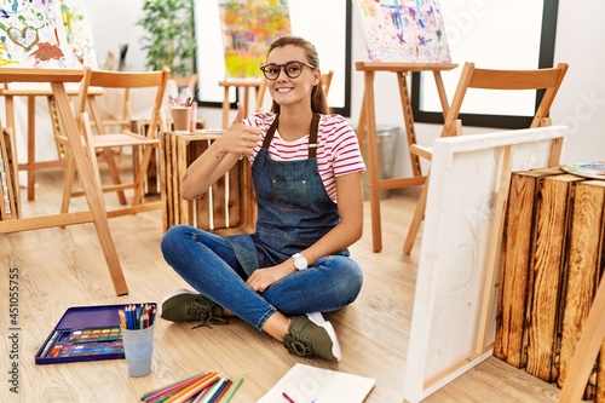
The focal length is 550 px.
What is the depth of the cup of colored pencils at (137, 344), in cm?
127.3
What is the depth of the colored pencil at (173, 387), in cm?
122.5
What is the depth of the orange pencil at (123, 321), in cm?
125.1
